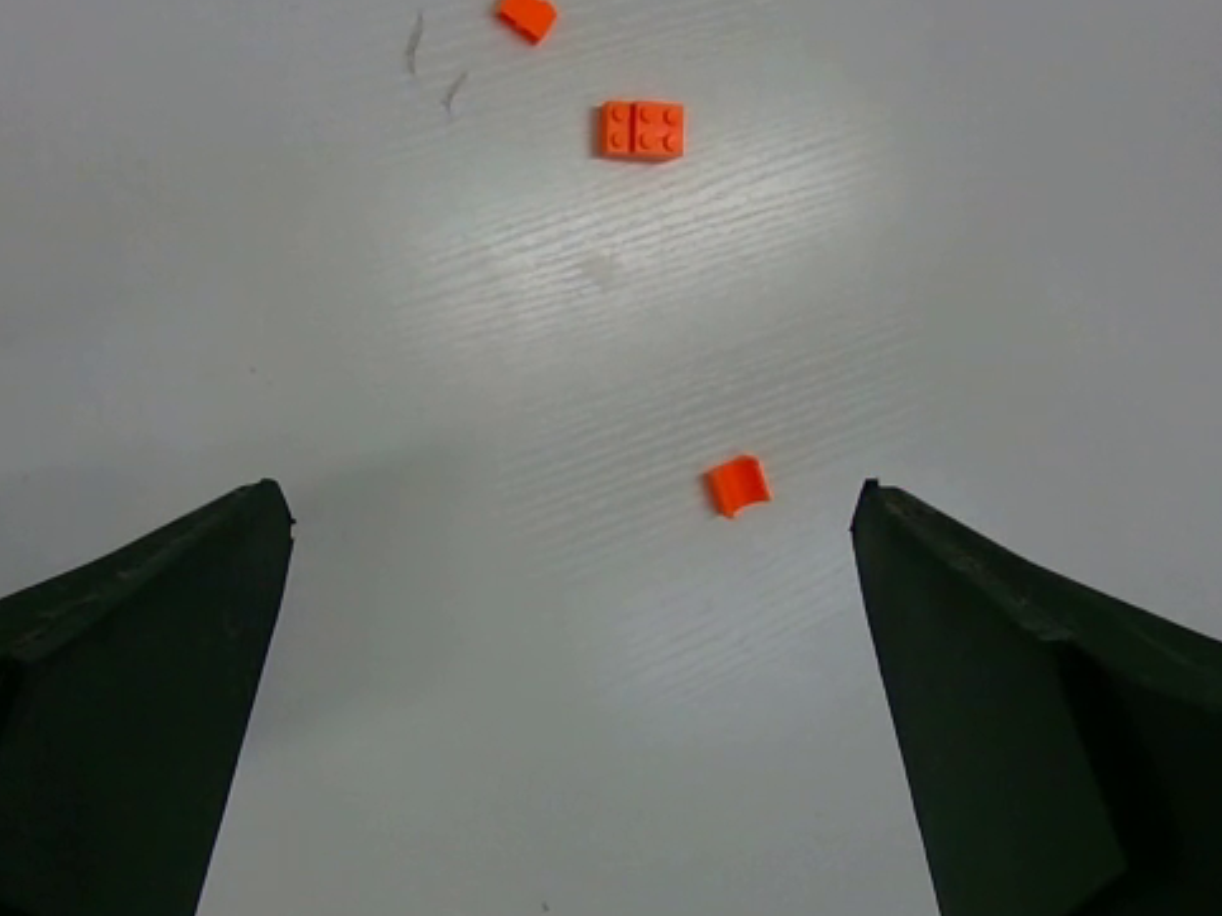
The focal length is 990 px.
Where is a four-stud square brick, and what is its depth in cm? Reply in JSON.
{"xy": [643, 130], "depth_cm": 30.6}
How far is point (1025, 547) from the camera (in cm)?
37.2
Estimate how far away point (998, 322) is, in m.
0.363
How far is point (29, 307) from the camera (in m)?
0.264
